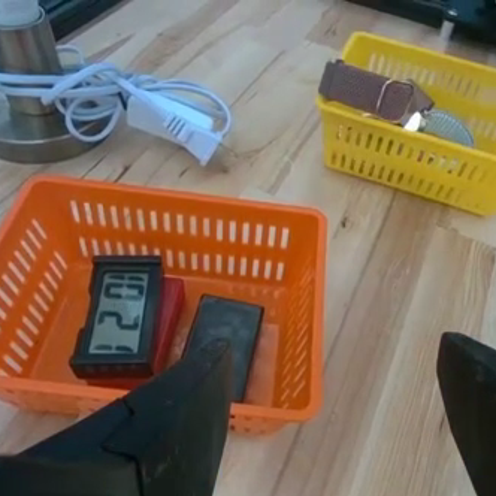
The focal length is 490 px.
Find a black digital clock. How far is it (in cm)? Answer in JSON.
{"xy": [117, 335], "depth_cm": 22.5}
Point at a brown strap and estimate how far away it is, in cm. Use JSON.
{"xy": [389, 97], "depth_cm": 30.6}
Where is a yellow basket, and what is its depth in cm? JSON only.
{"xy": [471, 178], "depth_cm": 31.8}
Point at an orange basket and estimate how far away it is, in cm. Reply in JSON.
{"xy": [242, 247], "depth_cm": 26.8}
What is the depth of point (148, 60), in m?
0.424
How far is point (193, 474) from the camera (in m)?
0.076
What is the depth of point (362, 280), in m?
0.302
